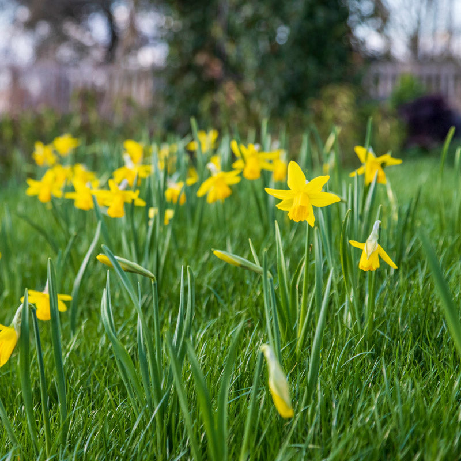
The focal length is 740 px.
**Question:** how wide the daffodil petal seen at (323, 199) is (mm)? Number only.
**Answer:** 12

**Question:** how far is it the daffodil bud seen at (278, 384) to the green stem seen at (42, 385)
Answer in mm. Number only.
**Answer:** 204

**Question:** How long is the daffodil petal seen at (323, 199), as best you can tell (mm)? Number only.
**Answer:** 28

**Question:** How long is the daffodil bud seen at (278, 384) (mm)? Number only.
**Answer:** 50

**Question:** What is the depth value of the green stem seen at (42, 385) (mm)? Number only.
**Answer:** 577

